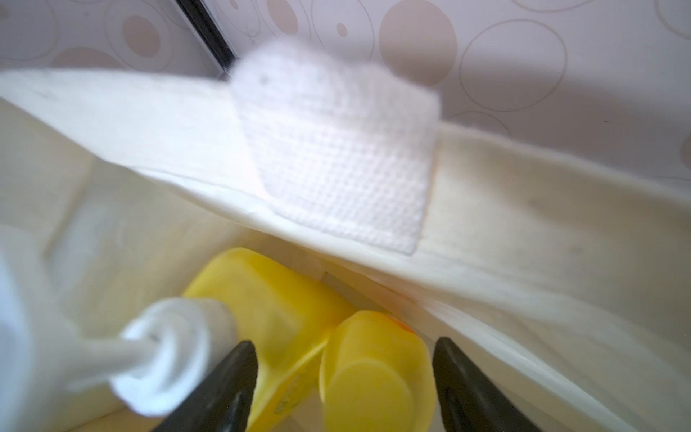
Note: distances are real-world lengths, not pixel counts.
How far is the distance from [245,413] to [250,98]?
9.7 centimetres

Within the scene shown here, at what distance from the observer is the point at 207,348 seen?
0.272ft

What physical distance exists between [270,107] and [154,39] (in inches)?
23.42

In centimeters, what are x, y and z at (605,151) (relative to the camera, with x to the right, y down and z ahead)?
(30.6, -6.9, 28.1)

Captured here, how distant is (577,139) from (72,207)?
432 millimetres

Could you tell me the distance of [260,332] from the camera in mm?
111

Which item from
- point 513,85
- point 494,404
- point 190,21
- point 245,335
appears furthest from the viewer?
point 190,21

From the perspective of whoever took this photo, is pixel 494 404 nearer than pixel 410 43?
Yes

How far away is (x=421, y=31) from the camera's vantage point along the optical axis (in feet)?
0.94

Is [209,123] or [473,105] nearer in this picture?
[209,123]

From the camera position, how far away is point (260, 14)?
0.40 metres

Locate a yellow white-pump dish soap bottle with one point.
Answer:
(269, 296)

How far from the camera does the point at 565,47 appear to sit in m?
0.23

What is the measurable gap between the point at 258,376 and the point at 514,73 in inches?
13.83

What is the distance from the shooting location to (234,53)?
53.8 cm

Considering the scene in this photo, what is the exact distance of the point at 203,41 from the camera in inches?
19.88

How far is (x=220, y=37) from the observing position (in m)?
0.51

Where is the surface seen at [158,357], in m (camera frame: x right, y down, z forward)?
(-0.059, 0.042, 0.076)
